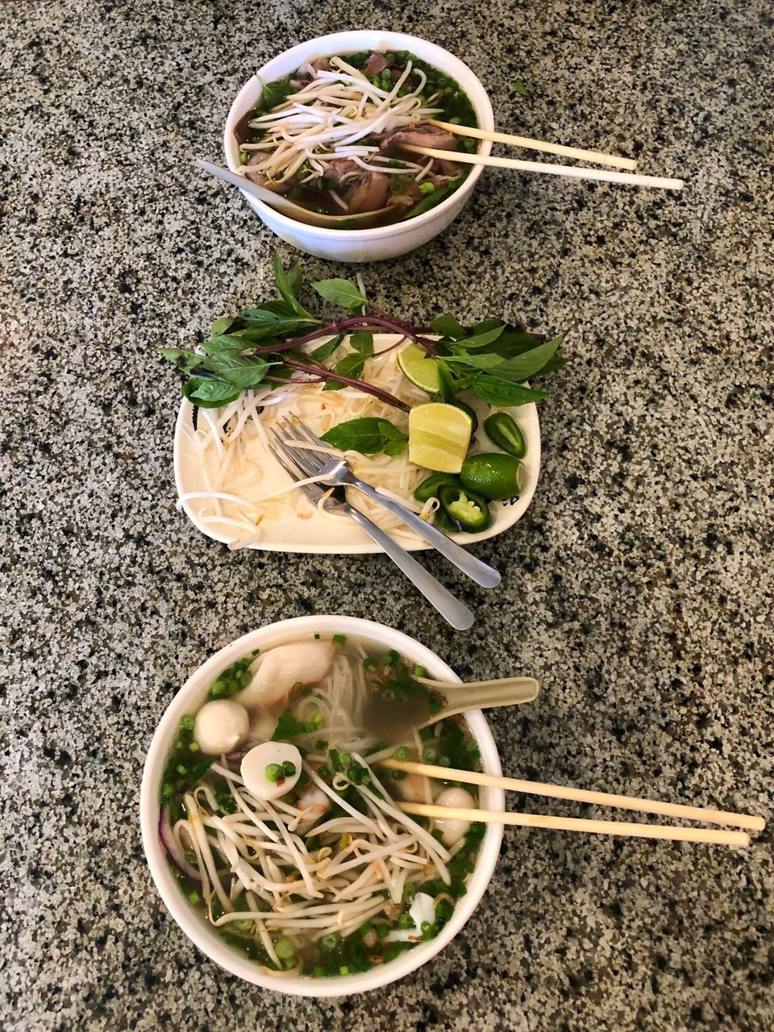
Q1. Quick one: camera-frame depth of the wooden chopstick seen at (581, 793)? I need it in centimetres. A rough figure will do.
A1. In this image, the depth of the wooden chopstick seen at (581, 793) is roughly 52 centimeters.

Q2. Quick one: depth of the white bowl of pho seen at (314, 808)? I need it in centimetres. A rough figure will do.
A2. In this image, the depth of the white bowl of pho seen at (314, 808) is roughly 55 centimeters.

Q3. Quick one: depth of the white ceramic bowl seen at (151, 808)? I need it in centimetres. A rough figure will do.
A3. In this image, the depth of the white ceramic bowl seen at (151, 808) is roughly 54 centimeters.

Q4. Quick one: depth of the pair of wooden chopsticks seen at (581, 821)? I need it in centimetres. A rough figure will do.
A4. In this image, the depth of the pair of wooden chopsticks seen at (581, 821) is roughly 52 centimeters.

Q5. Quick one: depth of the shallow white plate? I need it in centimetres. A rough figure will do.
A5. In this image, the depth of the shallow white plate is roughly 65 centimeters.

